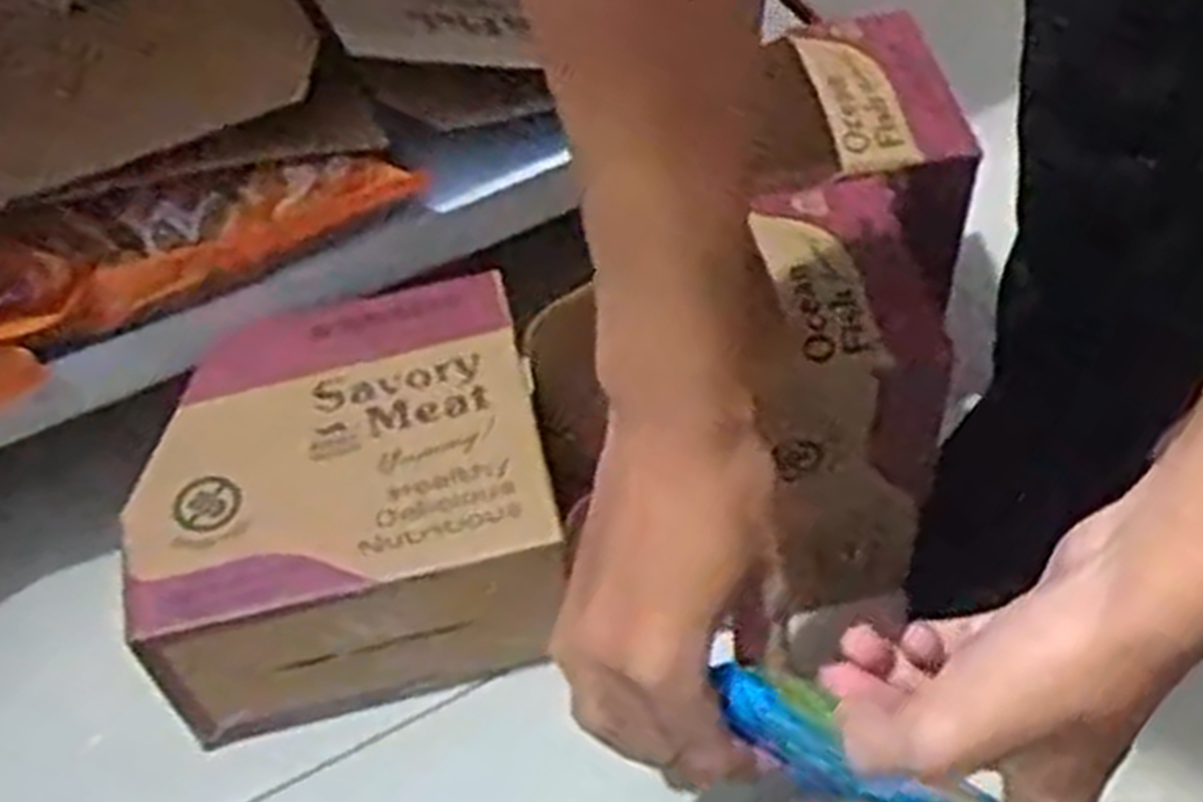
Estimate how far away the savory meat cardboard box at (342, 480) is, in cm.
62.8
